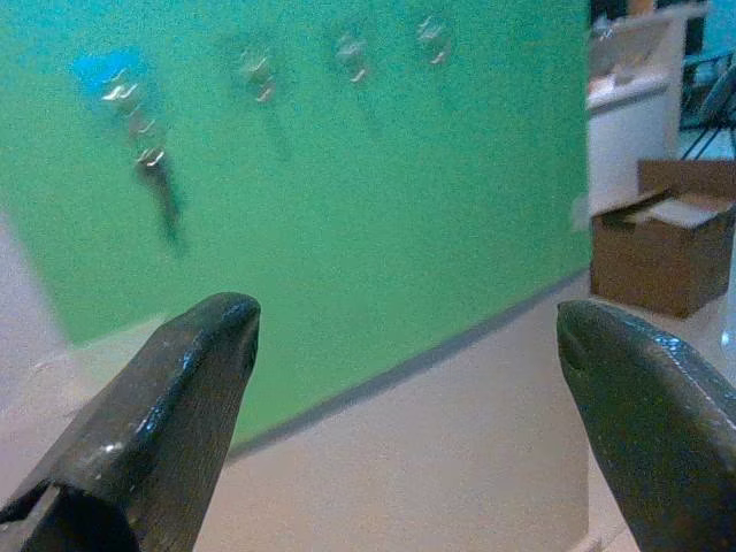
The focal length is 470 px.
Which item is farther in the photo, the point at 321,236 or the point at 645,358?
the point at 321,236

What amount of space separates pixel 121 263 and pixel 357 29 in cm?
24.2

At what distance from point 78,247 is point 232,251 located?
96 millimetres

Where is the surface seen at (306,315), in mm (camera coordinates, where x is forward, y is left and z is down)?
(384, 54, 34)

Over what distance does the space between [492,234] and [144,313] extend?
328 mm

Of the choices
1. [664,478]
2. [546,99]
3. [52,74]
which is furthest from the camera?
[546,99]

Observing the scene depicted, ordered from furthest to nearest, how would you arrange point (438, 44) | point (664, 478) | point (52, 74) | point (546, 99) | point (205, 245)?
point (546, 99) > point (438, 44) > point (205, 245) > point (52, 74) > point (664, 478)

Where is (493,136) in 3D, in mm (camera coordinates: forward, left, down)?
(449, -117, -133)

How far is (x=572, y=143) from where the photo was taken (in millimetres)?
512

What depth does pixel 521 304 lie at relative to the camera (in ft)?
1.734

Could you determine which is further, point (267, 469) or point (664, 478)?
point (267, 469)

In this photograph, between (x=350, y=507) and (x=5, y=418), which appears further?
(x=350, y=507)

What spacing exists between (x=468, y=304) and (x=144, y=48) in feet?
1.160

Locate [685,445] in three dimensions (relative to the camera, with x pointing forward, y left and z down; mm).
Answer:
(62, -42, 23)

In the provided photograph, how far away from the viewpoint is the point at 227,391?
0.275 ft

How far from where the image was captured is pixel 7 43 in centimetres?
25.8

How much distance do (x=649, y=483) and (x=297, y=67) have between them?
0.338 m

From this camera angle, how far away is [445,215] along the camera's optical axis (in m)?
0.439

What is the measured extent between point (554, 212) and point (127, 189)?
16.70 inches

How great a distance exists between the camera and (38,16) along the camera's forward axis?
0.860 feet

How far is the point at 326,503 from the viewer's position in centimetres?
44.4

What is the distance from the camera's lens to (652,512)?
0.070m

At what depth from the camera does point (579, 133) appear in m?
0.514
